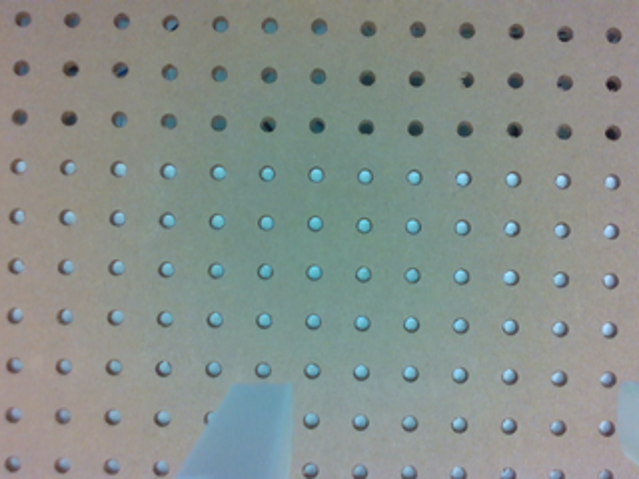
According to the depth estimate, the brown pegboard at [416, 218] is 32 centimetres from the camera.
